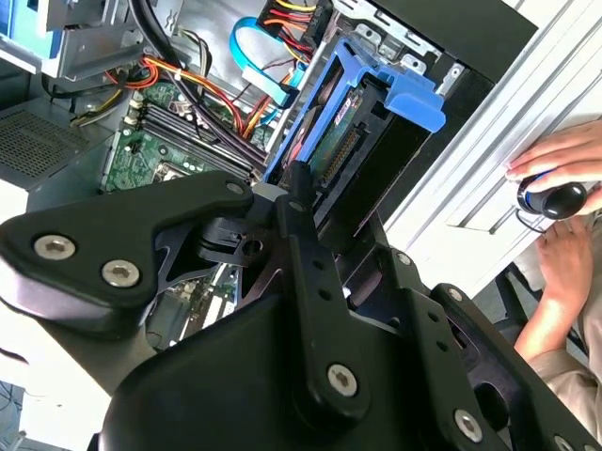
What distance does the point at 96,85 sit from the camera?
39.2 centimetres

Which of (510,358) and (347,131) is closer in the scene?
(510,358)

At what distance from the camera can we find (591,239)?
20.51 inches

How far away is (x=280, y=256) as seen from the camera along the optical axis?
0.098 metres

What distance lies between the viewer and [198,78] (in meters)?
0.303

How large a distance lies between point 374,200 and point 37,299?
0.105 meters

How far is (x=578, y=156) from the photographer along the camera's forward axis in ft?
1.236

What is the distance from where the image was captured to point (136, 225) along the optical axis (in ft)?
0.262

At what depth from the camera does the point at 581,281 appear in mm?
520

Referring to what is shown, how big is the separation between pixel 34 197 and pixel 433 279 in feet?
1.551

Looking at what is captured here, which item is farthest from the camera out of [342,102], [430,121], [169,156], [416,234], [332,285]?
[416,234]

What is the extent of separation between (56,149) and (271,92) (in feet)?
0.848

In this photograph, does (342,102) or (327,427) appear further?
(342,102)

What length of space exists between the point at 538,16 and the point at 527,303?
769 mm

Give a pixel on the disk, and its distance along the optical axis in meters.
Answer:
[361,141], 0.128 meters

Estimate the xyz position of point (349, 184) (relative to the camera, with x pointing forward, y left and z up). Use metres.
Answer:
(0.132, -0.018, 0.014)

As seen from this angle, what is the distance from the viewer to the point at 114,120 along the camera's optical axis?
42.0 cm

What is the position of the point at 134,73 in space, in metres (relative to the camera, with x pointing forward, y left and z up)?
(0.361, 0.162, 0.147)
